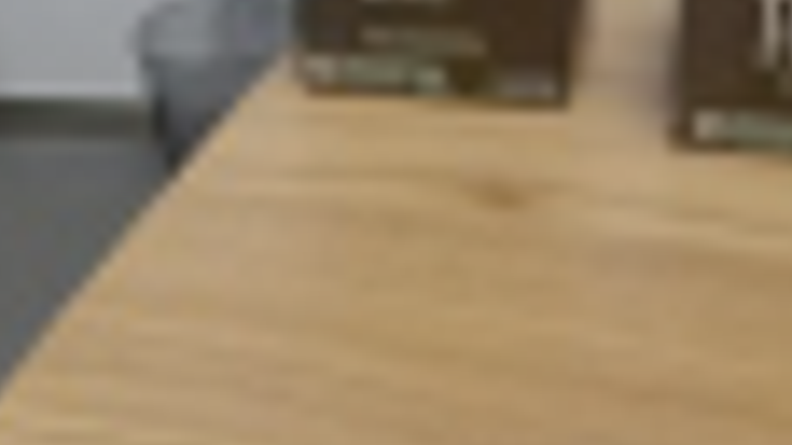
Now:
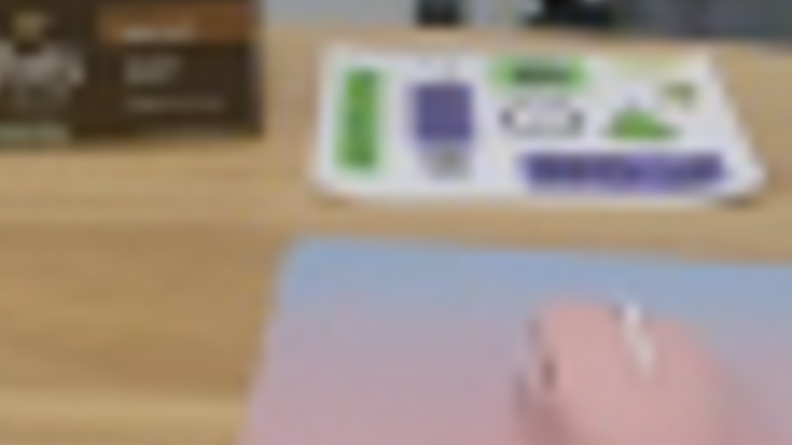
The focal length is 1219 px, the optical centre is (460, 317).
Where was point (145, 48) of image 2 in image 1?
out of view
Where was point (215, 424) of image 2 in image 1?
out of view
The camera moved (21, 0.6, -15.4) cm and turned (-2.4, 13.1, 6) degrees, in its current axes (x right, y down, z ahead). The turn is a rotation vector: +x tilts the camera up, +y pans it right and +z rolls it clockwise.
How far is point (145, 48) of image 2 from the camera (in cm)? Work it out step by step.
Same point in image 1: out of view, so can't triangulate
Depth ≈ 51.7 cm
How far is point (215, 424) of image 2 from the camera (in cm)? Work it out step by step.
Same point in image 1: out of view, so can't triangulate
Depth ≈ 41.0 cm
